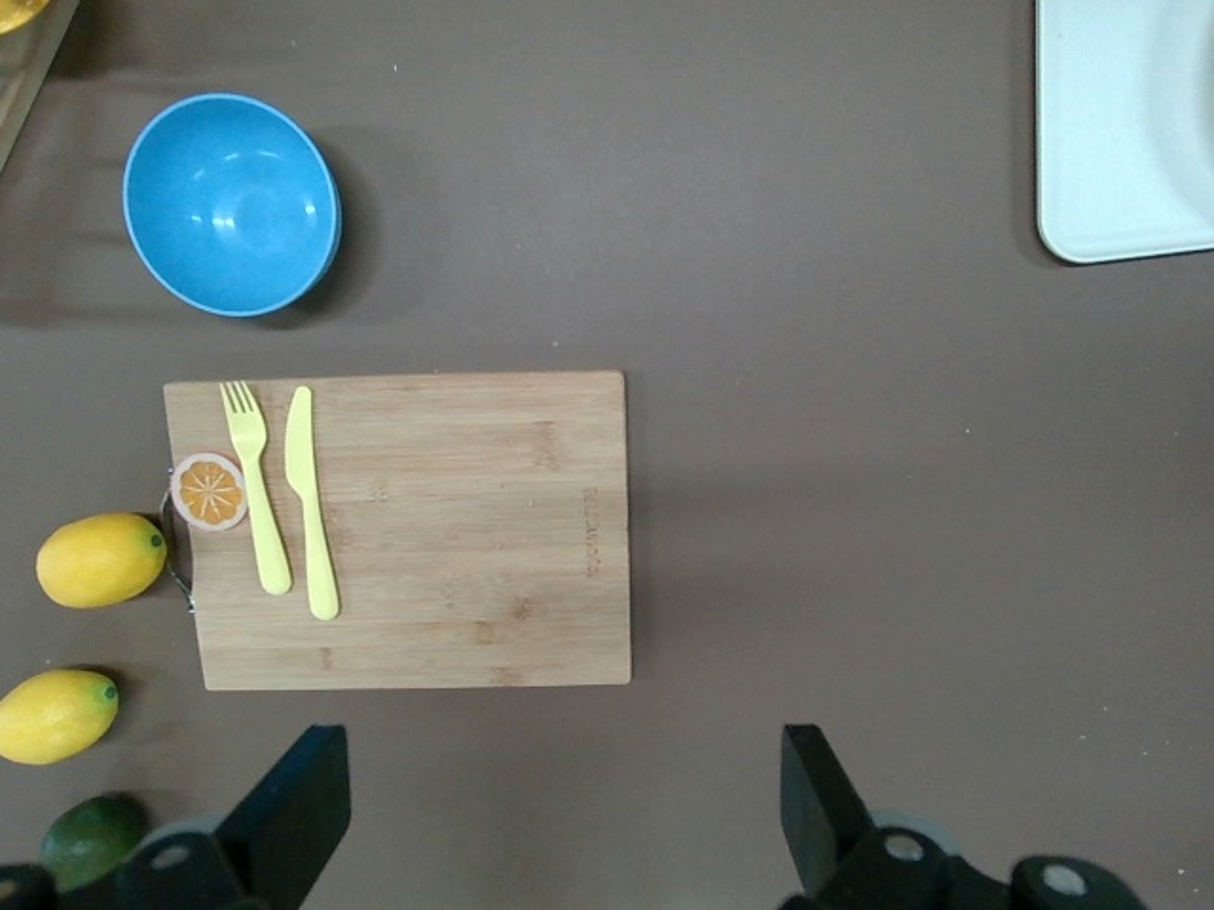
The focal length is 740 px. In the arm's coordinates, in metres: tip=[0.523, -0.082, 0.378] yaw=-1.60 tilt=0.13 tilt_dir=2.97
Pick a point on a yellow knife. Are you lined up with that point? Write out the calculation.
Yellow knife: pixel (300, 454)
Going straight down, the gripper lands at: (607, 440)
Offset right in the image ≈ -0.221 m
Offset up in the image ≈ -0.004 m
Image right, in the arm's axes = (cos(yaw), sin(yaw)) = (cos(-1.60), sin(-1.60)) = (-0.029, -1.000)
Image up, in the arm's axes = (-sin(yaw), cos(yaw)) = (1.000, -0.029)
Move = offset right · image right + offset up · image up = -0.221 · (-0.029, -1.000) + (-0.004) · (1.000, -0.029) = (0.002, 0.221) m
New position = tip + move = (0.523, -0.082) + (0.002, 0.221) = (0.525, 0.139) m
Distance to move = √(0.002² + 0.221²) = 0.221 m
Lined up (within 0.02 m)? 0.221 ≥ 0.02, so no
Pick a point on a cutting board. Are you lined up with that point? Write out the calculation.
Cutting board: pixel (475, 488)
Going straight down, the gripper lands at: (607, 440)
Offset right in the image ≈ -0.097 m
Offset up in the image ≈ -0.033 m
Image right, in the arm's axes = (cos(yaw), sin(yaw)) = (cos(-1.60), sin(-1.60)) = (-0.029, -1.000)
Image up, in the arm's axes = (-sin(yaw), cos(yaw)) = (1.000, -0.029)
Move = offset right · image right + offset up · image up = -0.097 · (-0.029, -1.000) + (-0.033) · (1.000, -0.029) = (-0.030, 0.098) m
New position = tip + move = (0.523, -0.082) + (-0.030, 0.098) = (0.493, 0.016) m
Distance to move = √((-0.030)² + 0.098²) = 0.102 m
Lined up (within 0.02 m)? 0.102 ≥ 0.02, so no
